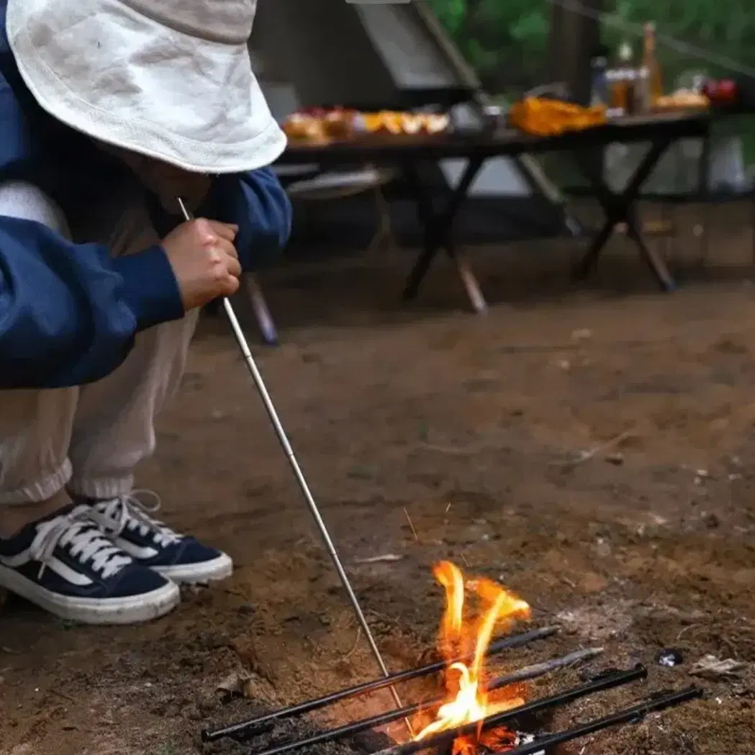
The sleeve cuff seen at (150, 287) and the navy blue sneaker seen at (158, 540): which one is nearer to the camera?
the sleeve cuff
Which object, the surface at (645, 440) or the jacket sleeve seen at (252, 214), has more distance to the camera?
the surface at (645, 440)
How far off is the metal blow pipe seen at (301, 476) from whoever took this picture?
1.86 m
